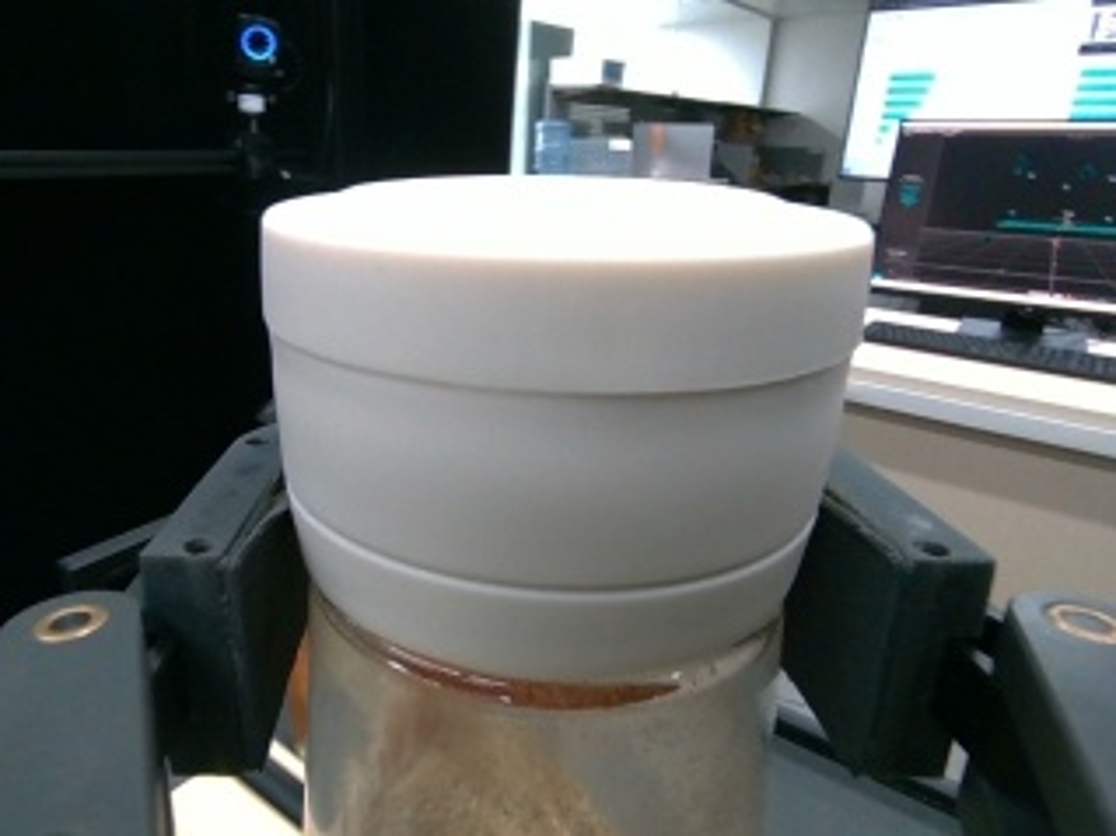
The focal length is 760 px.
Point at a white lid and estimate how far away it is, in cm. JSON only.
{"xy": [449, 278], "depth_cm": 5.6}
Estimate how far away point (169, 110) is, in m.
1.180
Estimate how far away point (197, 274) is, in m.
1.302
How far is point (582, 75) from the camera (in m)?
4.605
